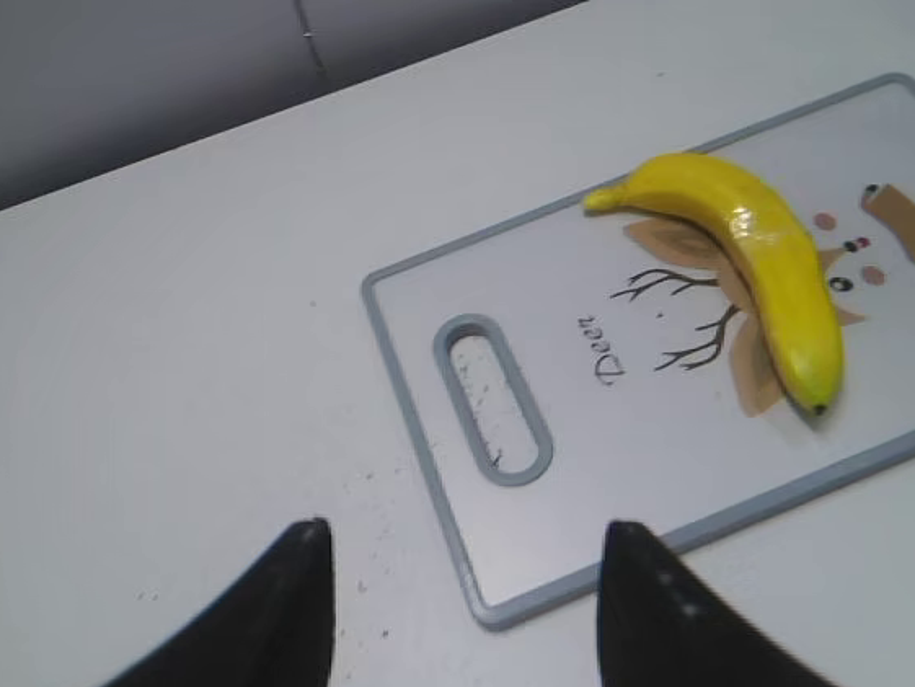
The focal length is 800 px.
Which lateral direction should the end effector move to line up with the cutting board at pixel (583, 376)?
Right.

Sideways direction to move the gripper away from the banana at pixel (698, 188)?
Left.

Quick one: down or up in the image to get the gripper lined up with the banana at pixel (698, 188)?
Up.

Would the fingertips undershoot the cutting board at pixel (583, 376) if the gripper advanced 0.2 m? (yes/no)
Yes.

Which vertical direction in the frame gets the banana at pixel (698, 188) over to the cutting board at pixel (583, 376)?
Down.

